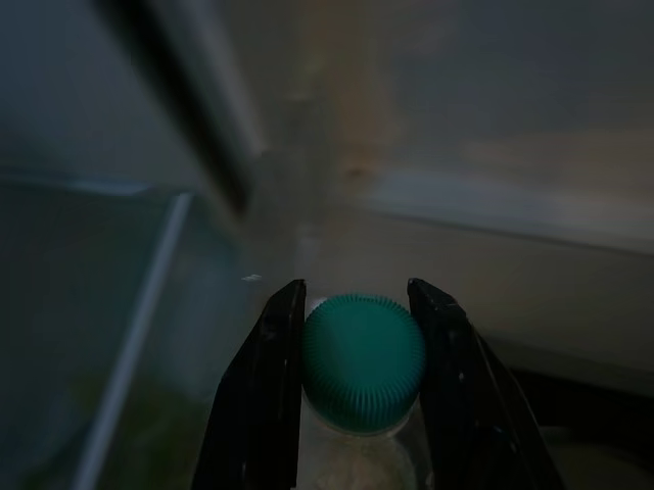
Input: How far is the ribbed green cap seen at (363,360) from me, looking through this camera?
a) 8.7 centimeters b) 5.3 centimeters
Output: a
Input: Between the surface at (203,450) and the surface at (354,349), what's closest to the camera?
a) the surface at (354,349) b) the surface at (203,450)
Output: b
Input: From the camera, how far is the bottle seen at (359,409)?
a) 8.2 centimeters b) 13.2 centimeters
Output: a
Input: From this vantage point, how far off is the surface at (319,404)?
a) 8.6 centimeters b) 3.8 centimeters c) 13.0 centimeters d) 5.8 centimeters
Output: a
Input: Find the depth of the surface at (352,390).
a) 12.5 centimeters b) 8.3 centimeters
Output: b
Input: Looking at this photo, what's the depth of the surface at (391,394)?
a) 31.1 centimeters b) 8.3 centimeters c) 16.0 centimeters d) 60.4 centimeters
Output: b
